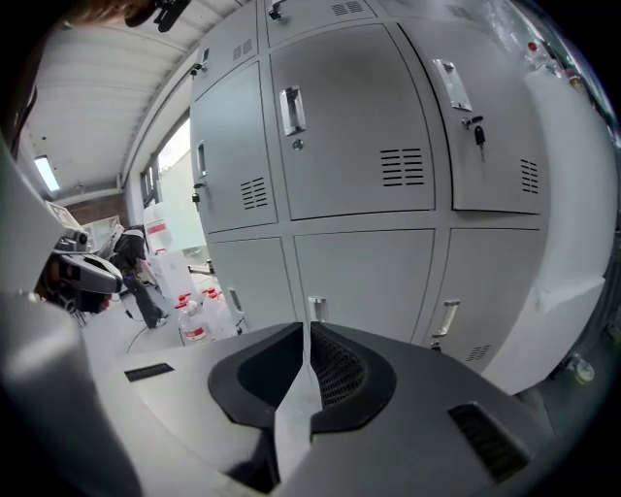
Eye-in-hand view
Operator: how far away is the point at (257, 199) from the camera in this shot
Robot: 302 mm.
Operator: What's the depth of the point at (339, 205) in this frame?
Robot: About 251 mm from the camera.
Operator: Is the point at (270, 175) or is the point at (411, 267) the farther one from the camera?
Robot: The point at (270, 175) is the more distant one.
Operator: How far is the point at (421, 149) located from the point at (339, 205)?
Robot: It comes to 170 mm.
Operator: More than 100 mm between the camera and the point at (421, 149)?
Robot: Yes
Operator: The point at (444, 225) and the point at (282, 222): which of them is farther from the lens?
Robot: The farther one is the point at (282, 222).
